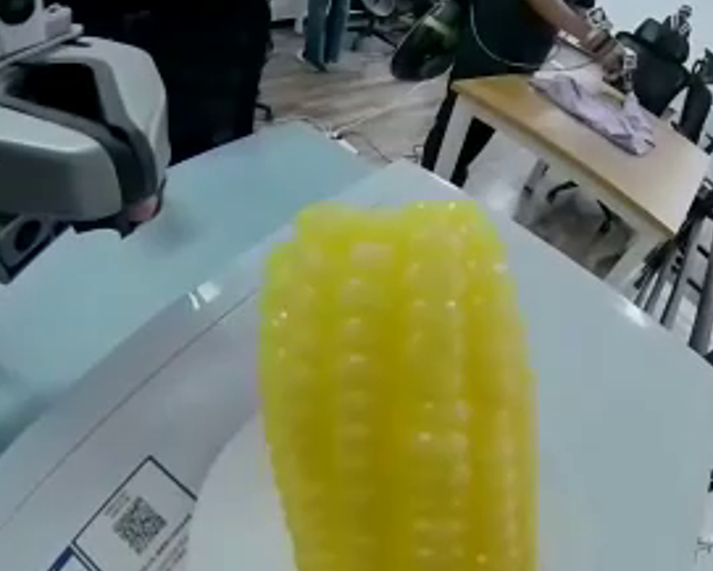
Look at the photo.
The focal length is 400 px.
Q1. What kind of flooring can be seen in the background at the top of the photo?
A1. The floor there looks like wood planks.

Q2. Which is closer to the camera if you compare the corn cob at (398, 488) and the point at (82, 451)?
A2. the corn cob at (398, 488)

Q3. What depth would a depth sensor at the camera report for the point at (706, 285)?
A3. About 71.2 cm.

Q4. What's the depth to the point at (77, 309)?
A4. The camera is 51.6 cm from the point at (77, 309).

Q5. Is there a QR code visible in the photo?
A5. Yes, there is one.

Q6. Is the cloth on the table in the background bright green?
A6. No, it is a pale purplish colour.

